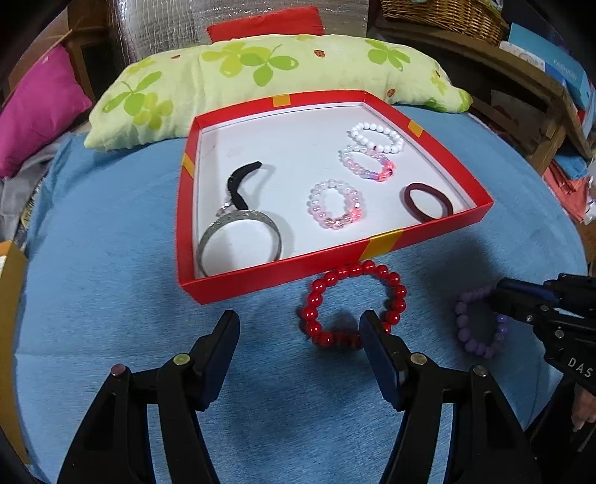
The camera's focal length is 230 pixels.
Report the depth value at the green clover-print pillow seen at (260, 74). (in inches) 10.3 inches
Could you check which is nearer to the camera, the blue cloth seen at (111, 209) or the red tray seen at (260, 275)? the red tray
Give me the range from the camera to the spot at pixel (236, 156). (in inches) 8.9 inches
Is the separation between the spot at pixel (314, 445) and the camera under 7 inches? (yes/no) yes
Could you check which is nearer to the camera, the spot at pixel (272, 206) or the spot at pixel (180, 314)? the spot at pixel (180, 314)
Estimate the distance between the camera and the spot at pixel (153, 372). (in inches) 2.7 inches
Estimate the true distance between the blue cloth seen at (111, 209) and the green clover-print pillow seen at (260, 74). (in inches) 11.0 inches
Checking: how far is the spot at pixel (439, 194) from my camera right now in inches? 7.2 inches
